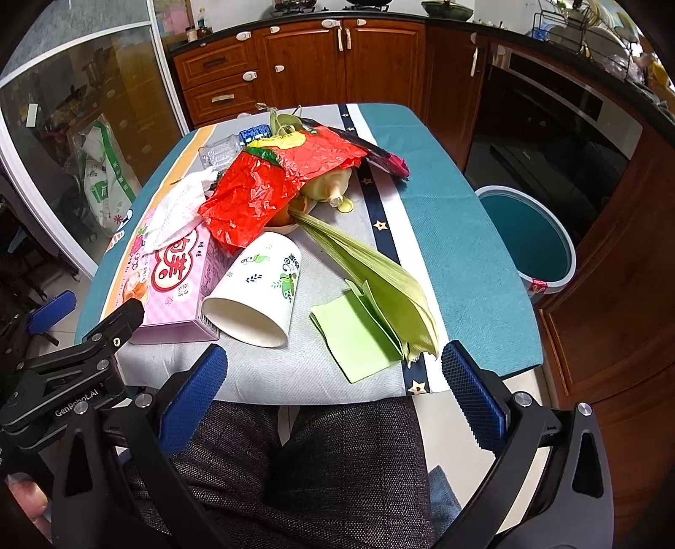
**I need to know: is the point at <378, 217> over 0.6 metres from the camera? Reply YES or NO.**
NO

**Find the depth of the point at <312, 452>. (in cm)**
about 21.2 centimetres

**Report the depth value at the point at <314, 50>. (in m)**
about 0.877 metres

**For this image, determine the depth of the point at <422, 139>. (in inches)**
about 16.7 inches

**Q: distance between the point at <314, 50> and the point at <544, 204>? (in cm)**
about 113.7 centimetres

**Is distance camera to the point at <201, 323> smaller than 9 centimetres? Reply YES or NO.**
NO

